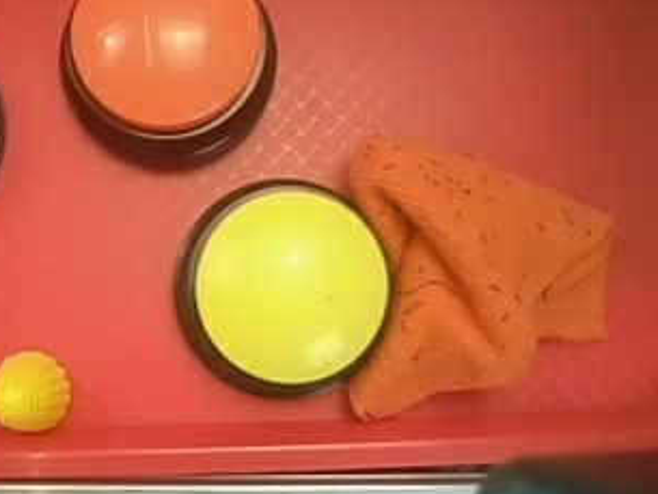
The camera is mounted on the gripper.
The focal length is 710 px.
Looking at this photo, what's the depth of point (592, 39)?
332mm

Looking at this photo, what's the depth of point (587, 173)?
323mm

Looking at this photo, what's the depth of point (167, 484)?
265mm

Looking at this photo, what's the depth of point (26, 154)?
281mm

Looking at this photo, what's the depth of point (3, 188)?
277mm

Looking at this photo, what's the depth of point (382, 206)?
282mm

